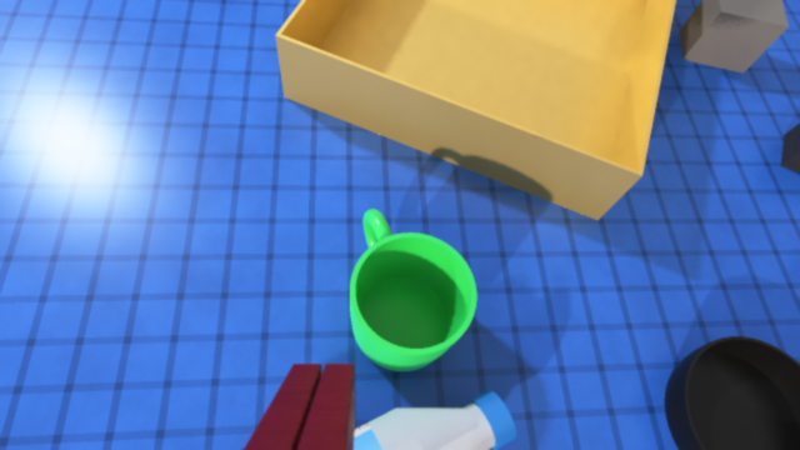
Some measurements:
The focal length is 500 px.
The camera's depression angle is 62 deg.
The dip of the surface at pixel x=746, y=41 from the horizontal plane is 90 deg.
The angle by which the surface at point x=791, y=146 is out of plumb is 0 deg.
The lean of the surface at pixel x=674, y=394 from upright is 6 deg.
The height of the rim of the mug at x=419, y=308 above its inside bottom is 6.0 cm.
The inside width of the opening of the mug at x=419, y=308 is 6.8 cm.
